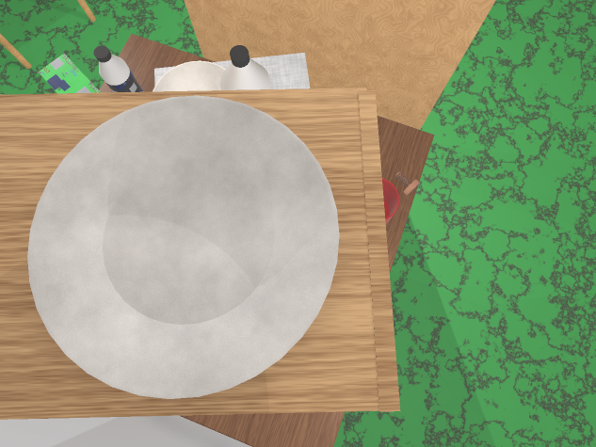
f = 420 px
Does the bottle seen at (x=116, y=71) fall at a range of less than 2000 millimetres from the camera?
(1) Yes
(2) No
1
Report the depth value at the surface at (x=150, y=285).
(1) 331 millimetres
(2) 552 millimetres
1
So is the surface at (x=498, y=10) further from the camera than 1000 millimetres, would you say?
(1) Yes
(2) No
1
Where along the depth axis is the plate seen at (x=183, y=247), counting from the camera?
(1) 103 millimetres
(2) 339 millimetres
(3) 187 millimetres
(4) 57 millimetres
2
The bottle seen at (x=116, y=71) and the plate seen at (x=183, y=247): distance?
(1) 1007 millimetres
(2) 672 millimetres
2
